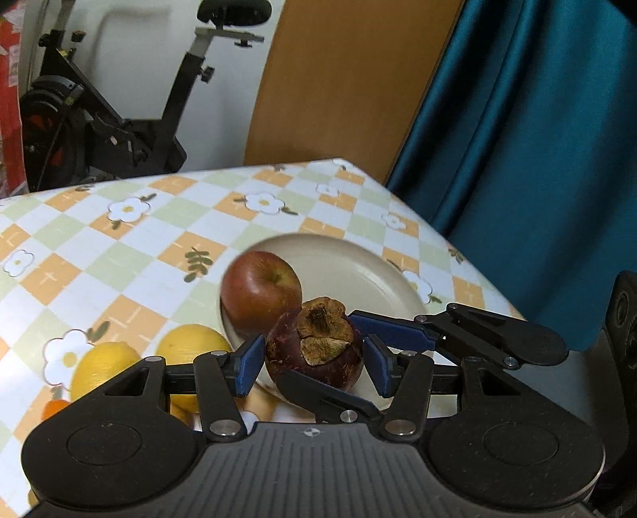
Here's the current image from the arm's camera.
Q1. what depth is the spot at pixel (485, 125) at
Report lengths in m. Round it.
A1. 0.45 metres

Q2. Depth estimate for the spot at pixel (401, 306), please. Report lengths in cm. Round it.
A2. 30 centimetres

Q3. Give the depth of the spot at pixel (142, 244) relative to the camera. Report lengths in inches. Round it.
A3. 11 inches

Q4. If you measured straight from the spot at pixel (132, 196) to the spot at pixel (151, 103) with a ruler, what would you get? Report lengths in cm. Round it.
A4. 93 centimetres

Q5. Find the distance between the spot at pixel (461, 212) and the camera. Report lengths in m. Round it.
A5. 0.55 metres

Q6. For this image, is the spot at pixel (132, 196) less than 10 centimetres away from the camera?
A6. no

